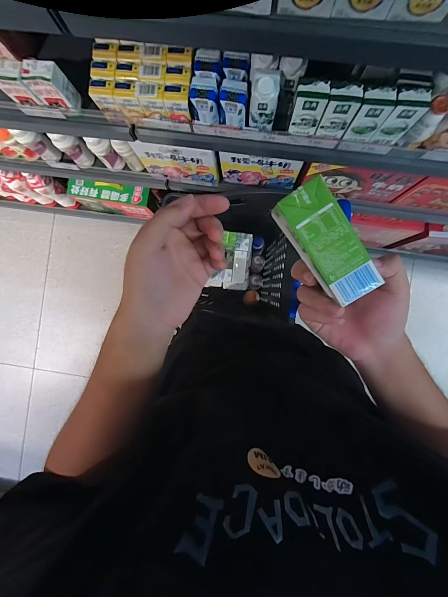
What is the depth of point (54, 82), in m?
0.560
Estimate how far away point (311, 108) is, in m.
0.515
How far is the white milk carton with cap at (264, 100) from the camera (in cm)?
54.7
